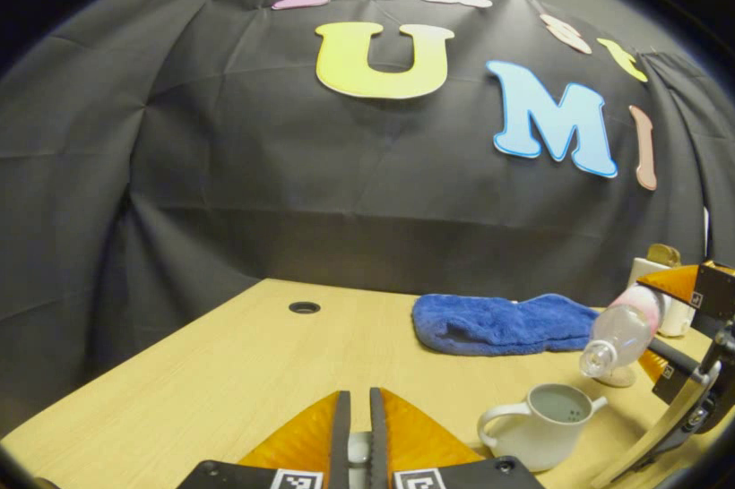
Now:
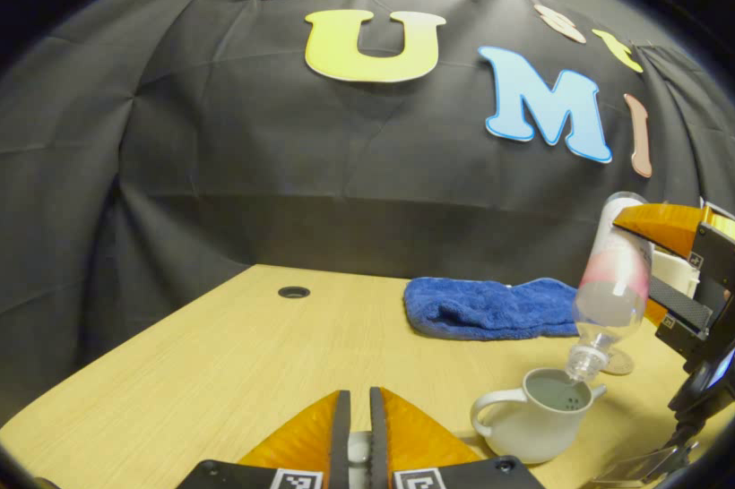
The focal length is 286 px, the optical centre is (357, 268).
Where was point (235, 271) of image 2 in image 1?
[245, 285]
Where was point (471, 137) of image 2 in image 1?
[478, 154]
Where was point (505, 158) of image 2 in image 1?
[512, 175]
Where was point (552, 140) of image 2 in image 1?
[559, 156]
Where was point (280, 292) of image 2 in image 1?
[290, 307]
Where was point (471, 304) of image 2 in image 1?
[478, 320]
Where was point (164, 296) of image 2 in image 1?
[174, 308]
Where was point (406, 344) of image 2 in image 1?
[415, 359]
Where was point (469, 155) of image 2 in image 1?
[477, 172]
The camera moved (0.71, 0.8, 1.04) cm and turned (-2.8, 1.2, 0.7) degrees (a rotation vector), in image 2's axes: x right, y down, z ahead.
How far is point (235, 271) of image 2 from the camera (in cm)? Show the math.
In image 1: (245, 285)
Lens distortion: too large to triangulate
Depth: about 66.1 cm
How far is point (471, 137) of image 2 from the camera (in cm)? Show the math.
In image 1: (478, 154)
Lens distortion: too large to triangulate
Depth: about 54.3 cm
